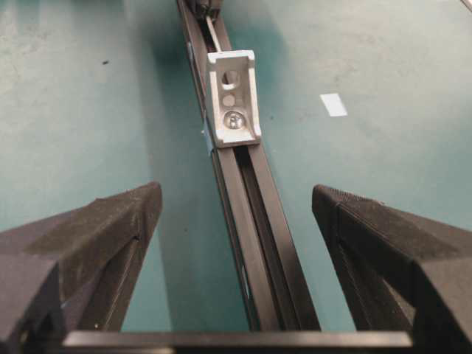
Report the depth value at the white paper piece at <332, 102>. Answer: 26.8 cm
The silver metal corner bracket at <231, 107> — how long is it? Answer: 3.7 cm
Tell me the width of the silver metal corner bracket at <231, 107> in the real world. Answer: 2.1 cm
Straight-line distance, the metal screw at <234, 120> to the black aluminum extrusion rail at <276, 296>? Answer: 7.6 cm
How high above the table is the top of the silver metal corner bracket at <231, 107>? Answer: 6.4 cm
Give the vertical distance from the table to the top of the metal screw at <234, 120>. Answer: 4.1 cm
